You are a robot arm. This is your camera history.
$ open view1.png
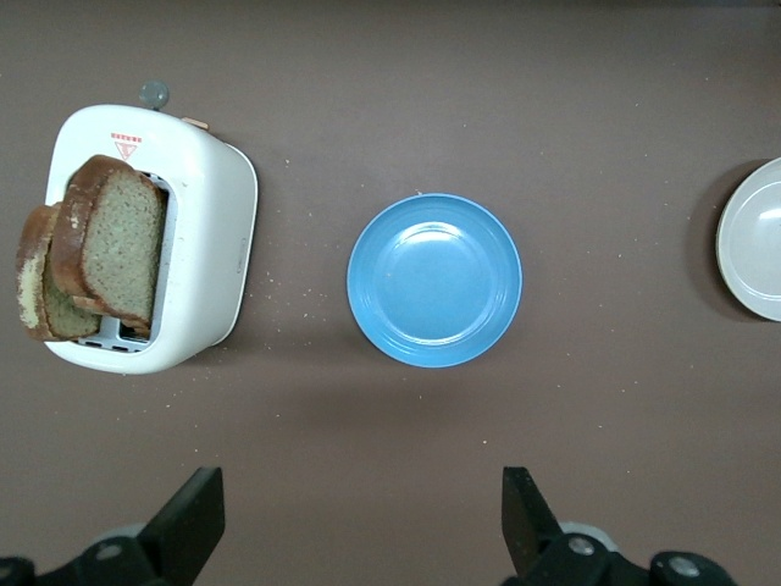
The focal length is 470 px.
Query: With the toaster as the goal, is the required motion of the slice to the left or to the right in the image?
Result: right
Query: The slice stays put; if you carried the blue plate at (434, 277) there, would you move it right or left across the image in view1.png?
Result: left
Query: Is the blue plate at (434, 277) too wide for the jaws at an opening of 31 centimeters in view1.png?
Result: no
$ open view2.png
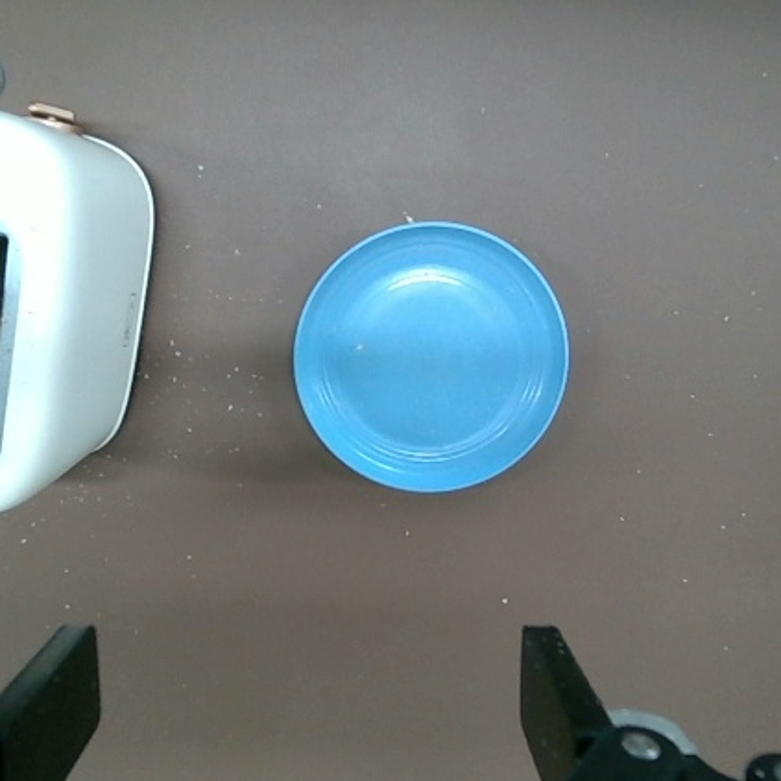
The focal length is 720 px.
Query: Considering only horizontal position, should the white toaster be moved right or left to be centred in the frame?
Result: right
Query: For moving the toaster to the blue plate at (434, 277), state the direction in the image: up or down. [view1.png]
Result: down
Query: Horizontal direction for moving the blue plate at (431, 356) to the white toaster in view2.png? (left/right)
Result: left
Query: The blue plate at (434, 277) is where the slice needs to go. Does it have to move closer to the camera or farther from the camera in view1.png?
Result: farther
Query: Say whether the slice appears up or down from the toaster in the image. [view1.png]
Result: down
